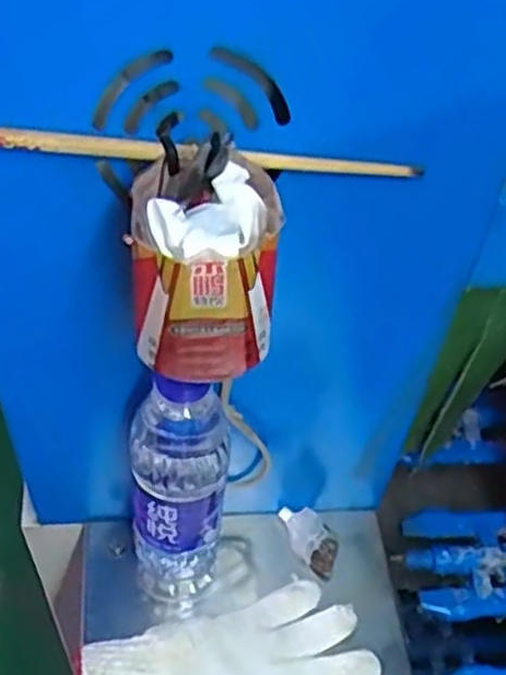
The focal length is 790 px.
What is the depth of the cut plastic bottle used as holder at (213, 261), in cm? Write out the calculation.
Edge pixels: (223, 139), (199, 383)
Physical span ≈ 11.4 cm
Span in pixels = sqrt((223 - 199)^2 + (383 - 139)^2) = 245 px
Distance from the camera = focal length * physical span / span in pixels = 790 * 11.4 / 245 = 36.8 cm
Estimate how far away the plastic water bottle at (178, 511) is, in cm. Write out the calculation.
Edge pixels: (178, 381), (178, 616)
Physical span ≈ 15.9 cm
Span in pixels = 616 - 381 = 235 px
Distance from the camera = focal length * physical span / span in pixels = 790 * 15.9 / 235 = 53.5 cm
